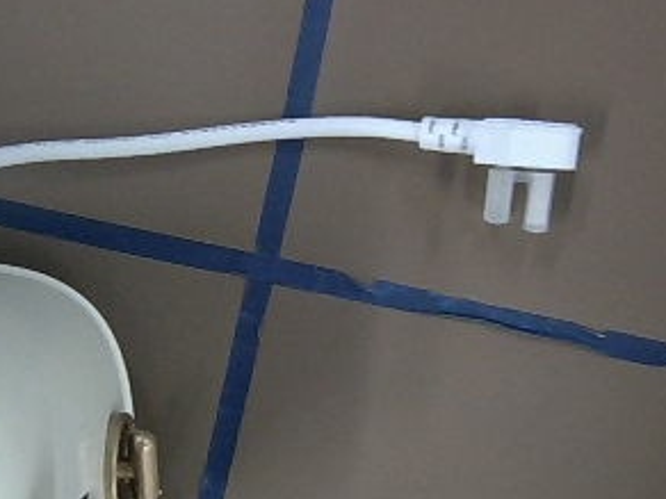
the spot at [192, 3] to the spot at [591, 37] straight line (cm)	15
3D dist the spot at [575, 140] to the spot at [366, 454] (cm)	14
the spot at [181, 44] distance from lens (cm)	40
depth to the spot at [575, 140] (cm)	38
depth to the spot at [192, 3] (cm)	40
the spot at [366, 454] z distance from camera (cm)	40
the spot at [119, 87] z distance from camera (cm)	40
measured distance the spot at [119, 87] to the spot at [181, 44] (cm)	3
